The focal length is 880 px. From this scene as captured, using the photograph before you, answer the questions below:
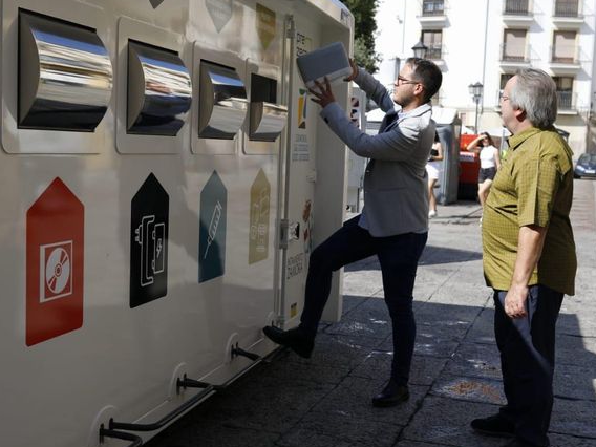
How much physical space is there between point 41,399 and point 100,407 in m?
0.38

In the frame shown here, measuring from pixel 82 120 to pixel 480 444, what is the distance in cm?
268

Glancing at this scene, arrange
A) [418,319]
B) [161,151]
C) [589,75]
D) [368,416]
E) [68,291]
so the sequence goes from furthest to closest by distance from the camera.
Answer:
[589,75]
[418,319]
[368,416]
[161,151]
[68,291]

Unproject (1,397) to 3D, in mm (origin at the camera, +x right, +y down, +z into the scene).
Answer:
(-827, 485, 2406)

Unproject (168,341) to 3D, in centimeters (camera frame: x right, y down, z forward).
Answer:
(-52, 47, 346)

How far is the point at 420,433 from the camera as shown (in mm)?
4404

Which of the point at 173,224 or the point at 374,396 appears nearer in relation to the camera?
the point at 173,224

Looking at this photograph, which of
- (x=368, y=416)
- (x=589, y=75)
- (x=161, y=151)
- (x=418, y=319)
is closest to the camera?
(x=161, y=151)

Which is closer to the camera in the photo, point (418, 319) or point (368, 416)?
point (368, 416)

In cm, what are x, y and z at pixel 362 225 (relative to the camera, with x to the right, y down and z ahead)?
(35, 1, 473)

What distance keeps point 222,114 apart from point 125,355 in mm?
1175

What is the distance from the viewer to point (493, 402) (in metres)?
4.98

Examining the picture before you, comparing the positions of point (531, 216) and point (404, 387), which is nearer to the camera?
point (531, 216)

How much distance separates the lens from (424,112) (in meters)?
4.59

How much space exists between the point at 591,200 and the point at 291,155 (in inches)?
902

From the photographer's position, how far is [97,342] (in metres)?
2.90

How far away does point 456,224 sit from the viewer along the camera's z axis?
16332mm

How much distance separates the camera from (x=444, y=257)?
1130 cm

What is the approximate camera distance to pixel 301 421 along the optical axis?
4.48 m

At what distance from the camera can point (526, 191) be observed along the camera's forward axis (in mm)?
3779

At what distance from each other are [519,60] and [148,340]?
53.4m

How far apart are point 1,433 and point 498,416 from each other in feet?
8.97

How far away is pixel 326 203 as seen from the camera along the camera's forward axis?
5.71 meters
